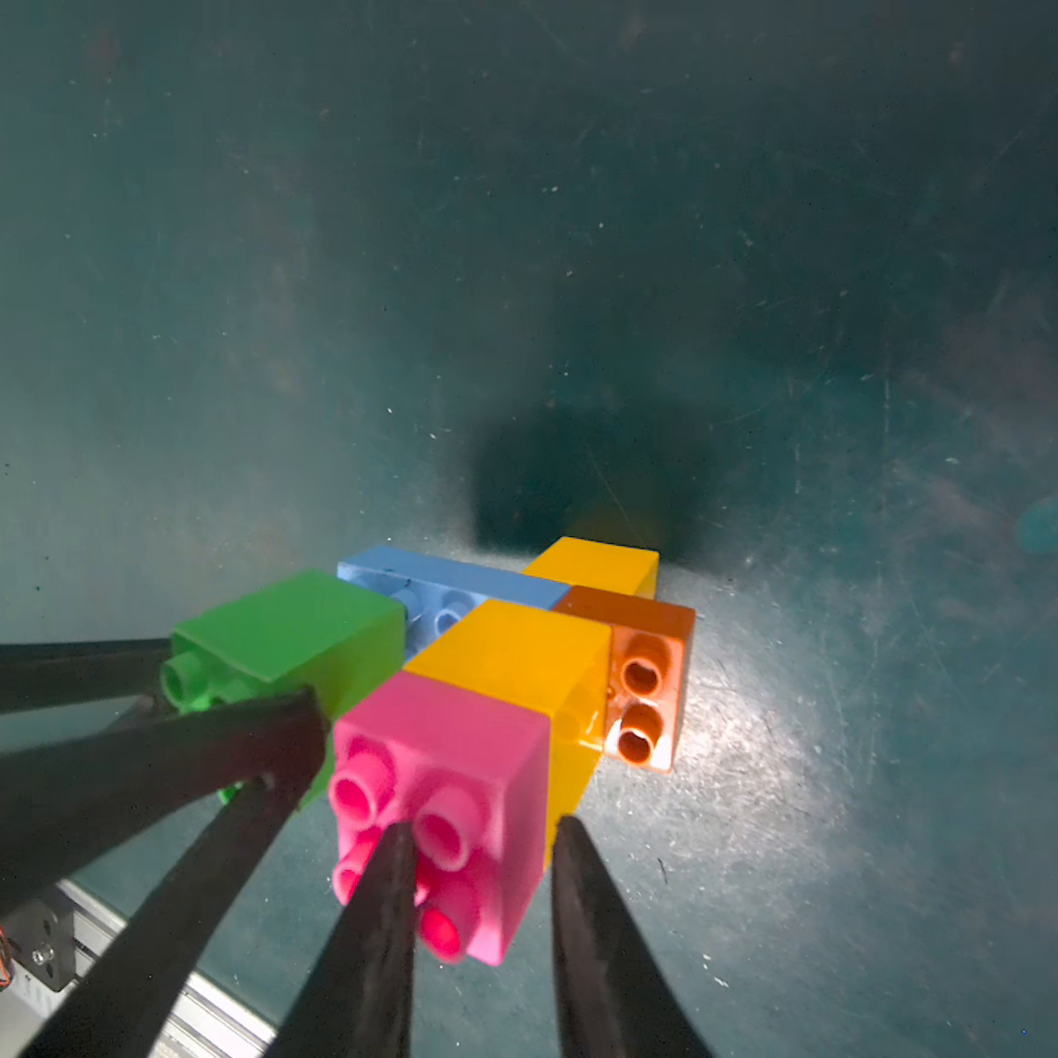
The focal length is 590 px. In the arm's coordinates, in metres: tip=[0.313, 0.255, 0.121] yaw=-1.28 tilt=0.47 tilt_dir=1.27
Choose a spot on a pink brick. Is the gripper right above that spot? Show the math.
Pink brick: at (443, 733)
Where the gripper would land: (468, 860)
Gap right in the picture ≈ -0.004 m
Gap up in the picture ≈ 0.020 m
Picture right, in the arm's axes = (cos(yaw), sin(yaw)) = (cos(-1.28), sin(-1.28)) = (0.287, -0.958)
Picture up, in the arm's axes = (-sin(yaw), cos(yaw)) = (0.958, 0.287)
Move = gap right × picture right + gap up × picture up = -0.004 × (0.287, -0.958) + 0.020 × (0.958, 0.287) = (0.018, 0.010) m
Goal = tip + move = (0.313, 0.255) + (0.018, 0.010) = (0.331, 0.265) m
Length of the move = √(0.018² + 0.010²) = 0.021 m
Lined up (within 0.02 m)? 0.021 ≥ 0.02, so no
